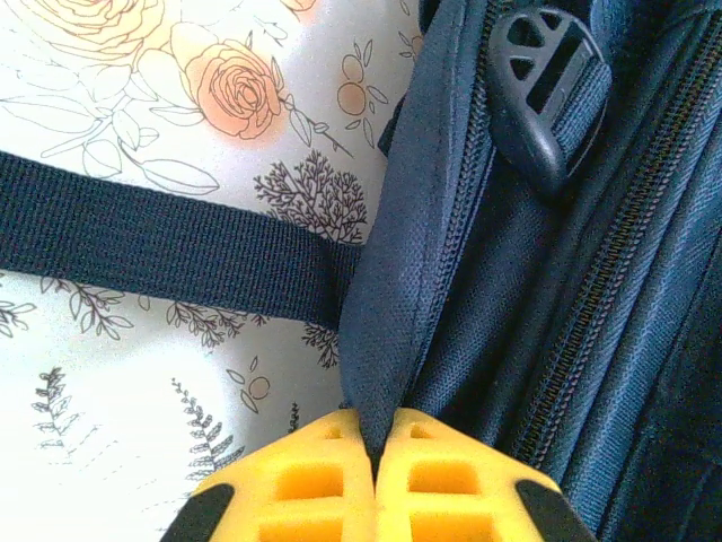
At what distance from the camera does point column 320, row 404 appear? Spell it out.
Sixteen centimetres

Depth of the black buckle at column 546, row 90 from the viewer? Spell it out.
Ten centimetres

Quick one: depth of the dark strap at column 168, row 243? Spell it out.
Eleven centimetres

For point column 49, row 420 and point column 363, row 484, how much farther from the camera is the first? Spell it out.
Four centimetres

